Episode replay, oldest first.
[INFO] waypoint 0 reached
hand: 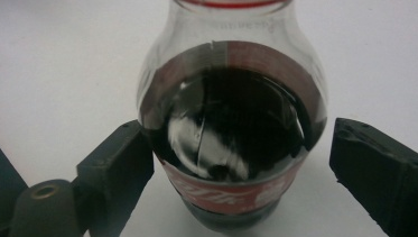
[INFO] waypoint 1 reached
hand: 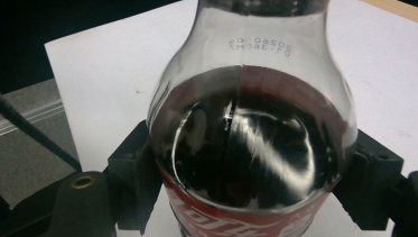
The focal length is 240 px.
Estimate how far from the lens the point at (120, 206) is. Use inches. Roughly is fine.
~3 inches

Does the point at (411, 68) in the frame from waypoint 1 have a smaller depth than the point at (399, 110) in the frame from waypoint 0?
no

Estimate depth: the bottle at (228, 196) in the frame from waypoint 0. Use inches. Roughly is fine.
~3 inches

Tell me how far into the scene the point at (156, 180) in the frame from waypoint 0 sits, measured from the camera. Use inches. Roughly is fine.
~7 inches

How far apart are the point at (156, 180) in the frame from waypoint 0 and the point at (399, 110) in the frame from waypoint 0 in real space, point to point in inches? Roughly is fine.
~8 inches

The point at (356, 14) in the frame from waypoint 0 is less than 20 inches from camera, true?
yes

